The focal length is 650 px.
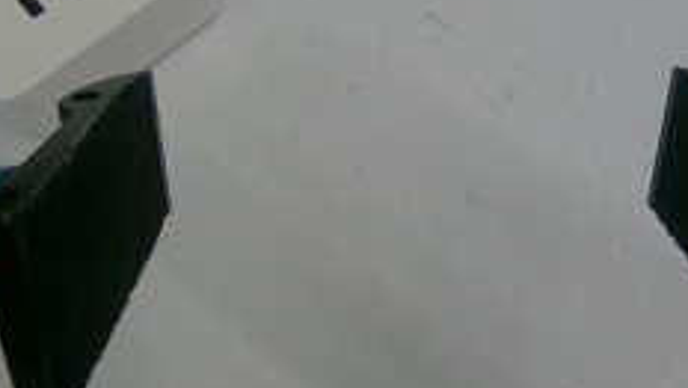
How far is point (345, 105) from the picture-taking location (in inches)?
9.01

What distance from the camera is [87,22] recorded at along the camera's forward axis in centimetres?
20.9

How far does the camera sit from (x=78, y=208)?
0.273 feet

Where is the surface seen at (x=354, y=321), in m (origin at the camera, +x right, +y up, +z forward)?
(0.003, -0.039, 0.204)

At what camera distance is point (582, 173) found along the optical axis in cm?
21.3

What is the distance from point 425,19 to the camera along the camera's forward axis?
0.781 feet

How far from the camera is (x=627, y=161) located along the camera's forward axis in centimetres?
21.3

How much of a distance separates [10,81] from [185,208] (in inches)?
2.70

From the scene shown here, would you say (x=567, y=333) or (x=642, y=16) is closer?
(x=567, y=333)

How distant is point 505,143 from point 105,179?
0.516ft

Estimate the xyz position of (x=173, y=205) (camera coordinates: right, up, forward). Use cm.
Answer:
(-5.8, -0.4, 22.0)

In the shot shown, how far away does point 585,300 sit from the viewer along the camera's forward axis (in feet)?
0.658

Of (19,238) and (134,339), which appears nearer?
(19,238)

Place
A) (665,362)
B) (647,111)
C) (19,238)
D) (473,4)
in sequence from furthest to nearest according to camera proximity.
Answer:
1. (473,4)
2. (647,111)
3. (665,362)
4. (19,238)

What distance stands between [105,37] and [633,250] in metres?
0.184

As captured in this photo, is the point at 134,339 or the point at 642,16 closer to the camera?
the point at 134,339

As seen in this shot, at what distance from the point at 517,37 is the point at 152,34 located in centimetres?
13.1

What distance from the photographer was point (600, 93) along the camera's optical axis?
22.1 cm

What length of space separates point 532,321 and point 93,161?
0.497 ft

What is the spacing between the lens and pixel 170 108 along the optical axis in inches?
9.13

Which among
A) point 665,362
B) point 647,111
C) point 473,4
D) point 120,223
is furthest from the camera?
point 473,4

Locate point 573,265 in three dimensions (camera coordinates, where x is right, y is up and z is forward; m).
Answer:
(0.073, -0.022, 0.204)

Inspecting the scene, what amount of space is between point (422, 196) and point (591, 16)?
0.309ft
